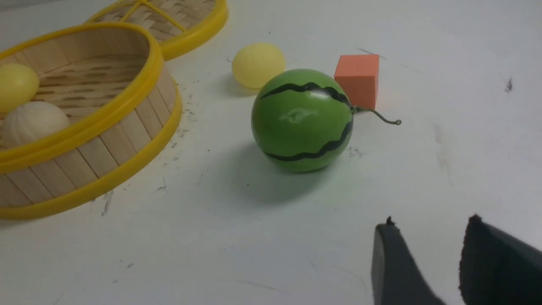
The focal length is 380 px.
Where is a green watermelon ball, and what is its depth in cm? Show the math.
Position in the image: (302, 120)
Opposite edges: (290, 170), (342, 88)
Span in the image = sqrt((342 - 290)**2 + (170 - 88)**2) = 97 px
Actual span ~ 7.0 cm
Depth = focal length * actual span / span in the image = 380 * 7.0 / 97 = 27.4 cm
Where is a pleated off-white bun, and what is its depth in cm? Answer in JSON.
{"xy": [32, 123], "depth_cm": 31.8}
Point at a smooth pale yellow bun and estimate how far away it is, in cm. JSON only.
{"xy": [15, 85], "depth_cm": 38.4}
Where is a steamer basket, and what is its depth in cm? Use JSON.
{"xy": [85, 129], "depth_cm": 29.3}
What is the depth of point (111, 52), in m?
0.44
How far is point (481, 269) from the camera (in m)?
0.10
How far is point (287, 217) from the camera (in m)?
0.28
